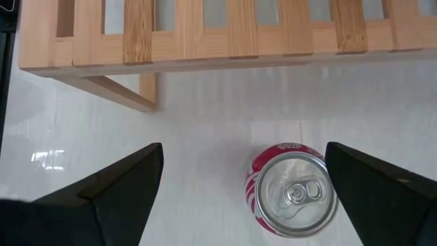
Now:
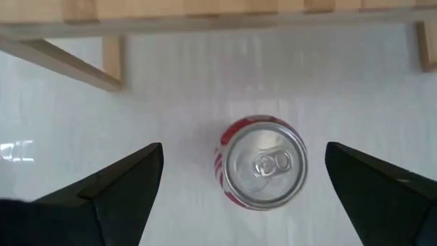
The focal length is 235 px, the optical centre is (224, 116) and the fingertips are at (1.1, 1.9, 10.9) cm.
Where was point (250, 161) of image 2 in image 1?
[282, 188]
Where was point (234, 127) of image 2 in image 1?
[266, 154]
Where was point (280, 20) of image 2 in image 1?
[314, 60]
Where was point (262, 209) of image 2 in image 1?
[292, 237]
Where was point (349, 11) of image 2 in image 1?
[381, 52]
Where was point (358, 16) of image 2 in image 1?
[391, 56]
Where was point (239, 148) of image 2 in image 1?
[270, 176]
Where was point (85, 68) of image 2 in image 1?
[127, 94]
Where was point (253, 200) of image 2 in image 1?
[284, 227]
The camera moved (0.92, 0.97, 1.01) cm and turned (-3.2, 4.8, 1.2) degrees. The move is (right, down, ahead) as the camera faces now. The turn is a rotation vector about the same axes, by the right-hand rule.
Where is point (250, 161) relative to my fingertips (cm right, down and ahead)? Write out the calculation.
In image 1: (282, 188)
Lens distortion: small
Without the rotation = (282, 188) rotated by (3.2, -4.8, -1.2) degrees = (262, 172)
Disparity in x = 262 - 250 = 12 px
Pixels from centre = 262 - 224 = 38 px
Depth = (focal length * move right - pixels from centre * move ahead) / disparity = (235 * 0.92 - 38 * 1.01) / 12 = (216.2 - 38.38) / 12 = 177.82 / 12 = 14.8 cm
Right of the camera = (x - centre x) * depth / focal length = (250 - 224) * 14.8 / 235 = 1.6 cm
Down from the camera = (y - centre y) * depth / focal length = (161 - 116) * 14.8 / 235 = 2.8 cm
Offset = (right, down, depth) - fingertips = (1.6, 2.8, 14.8) - (1.1, 1.9, 10.9) = (0.5, 0.9, 3.9) cm
Between the fingers? no
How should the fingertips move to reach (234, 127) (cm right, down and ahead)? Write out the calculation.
In image 1: (266, 154)
Lens distortion: small
Without the rotation = (266, 154) rotated by (3.2, -4.8, -1.2) degrees = (246, 140)
Disparity in y = 140 - 127 = 13 px
Pixels from centre = 140 - 116 = 24 px
Depth = (focal length * move down - pixels from centre * move ahead) / disparity = (235 * 0.97 - 24 * 1.01) / 13 = (227.95 - 24.24) / 13 = 203.71 / 13 = 15.7 cm
Right of the camera = (x - centre x) * depth / focal length = (234 - 224) * 15.7 / 235 = 0.7 cm
Down from the camera = (y - centre y) * depth / focal length = (127 - 116) * 15.7 / 235 = 0.7 cm
Offset = (right, down, depth) - fingertips = (0.7, 0.7, 15.7) - (1.1, 1.9, 10.9) = (-0.4, -1.2, 4.8) cm
Between the fingers? no
